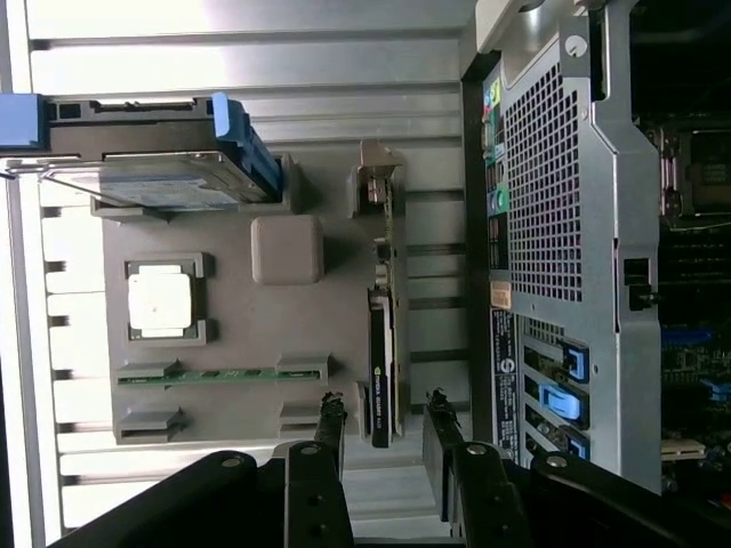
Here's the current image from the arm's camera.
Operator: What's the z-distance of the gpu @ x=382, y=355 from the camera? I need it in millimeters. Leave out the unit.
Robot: 255
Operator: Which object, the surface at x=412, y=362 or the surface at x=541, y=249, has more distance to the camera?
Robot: surface at x=412, y=362
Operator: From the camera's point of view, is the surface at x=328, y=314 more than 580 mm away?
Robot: Nope.
